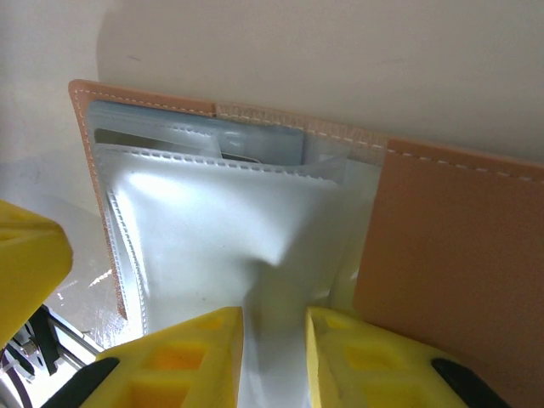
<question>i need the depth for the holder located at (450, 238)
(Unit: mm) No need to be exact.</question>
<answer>63</answer>
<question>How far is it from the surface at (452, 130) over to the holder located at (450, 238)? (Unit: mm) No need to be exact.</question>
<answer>20</answer>
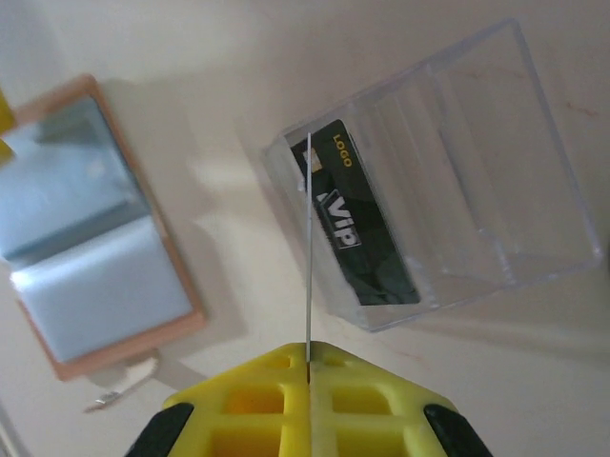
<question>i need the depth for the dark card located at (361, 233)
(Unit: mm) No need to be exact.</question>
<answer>176</answer>
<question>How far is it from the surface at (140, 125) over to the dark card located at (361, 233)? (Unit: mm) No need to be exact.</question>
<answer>142</answer>
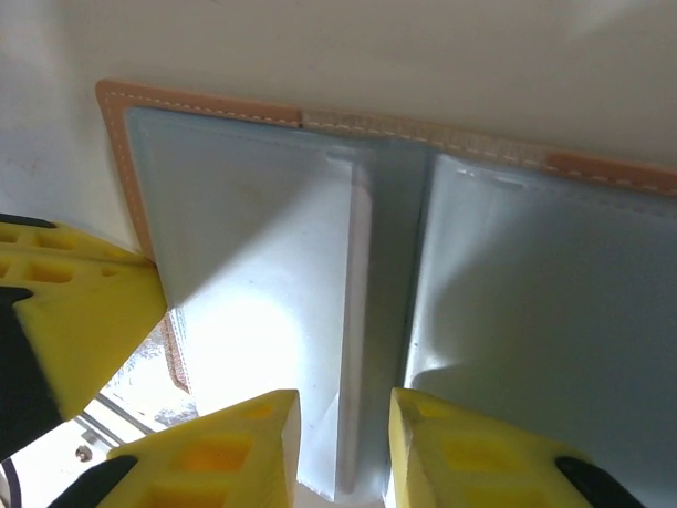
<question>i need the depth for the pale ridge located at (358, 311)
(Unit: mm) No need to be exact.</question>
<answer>86</answer>
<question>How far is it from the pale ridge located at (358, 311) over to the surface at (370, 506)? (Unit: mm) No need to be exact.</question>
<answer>81</answer>
